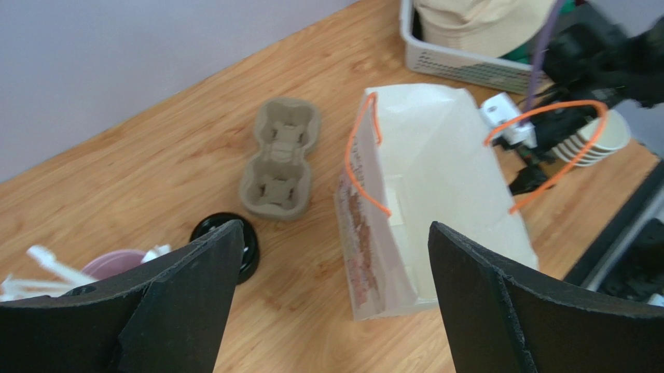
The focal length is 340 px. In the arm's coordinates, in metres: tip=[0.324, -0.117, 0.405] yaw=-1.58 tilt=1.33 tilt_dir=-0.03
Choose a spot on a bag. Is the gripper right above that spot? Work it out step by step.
Bag: pixel (420, 177)
Spot straight below the gripper: (314, 316)
Gap right in the image ≈ 0.145 m
Gap up in the image ≈ 0.183 m
Image right, in the arm's axes = (cos(yaw), sin(yaw)) = (cos(-1.58), sin(-1.58)) = (-0.009, -1.000)
Image up, in the arm's axes = (-sin(yaw), cos(yaw)) = (1.000, -0.009)
Move = gap right * image right + gap up * image up = 0.145 * (-0.009, -1.000) + 0.183 * (1.000, -0.009) = (0.182, -0.147) m
Goal = tip + move = (0.324, -0.117) + (0.182, -0.147) = (0.506, -0.264) m
Length of the move = sqrt(0.182^2 + (-0.147)^2) = 0.234 m
Lined up (within 0.02 m)? 0.234 >= 0.02, so no
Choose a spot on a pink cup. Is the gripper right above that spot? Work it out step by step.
Pink cup: pixel (116, 262)
Spot straight below the gripper: (314, 316)
Gap right in the image ≈ -0.226 m
Gap up in the image ≈ 0.039 m
Image right, in the arm's axes = (cos(yaw), sin(yaw)) = (cos(-1.58), sin(-1.58)) = (-0.009, -1.000)
Image up, in the arm's axes = (-sin(yaw), cos(yaw)) = (1.000, -0.009)
Move = gap right * image right + gap up * image up = -0.226 * (-0.009, -1.000) + 0.039 * (1.000, -0.009) = (0.041, 0.226) m
Goal = tip + move = (0.324, -0.117) + (0.041, 0.226) = (0.365, 0.109) m
Length of the move = sqrt(0.041^2 + 0.226^2) = 0.230 m
Lined up (within 0.02 m)? 0.230 >= 0.02, so no
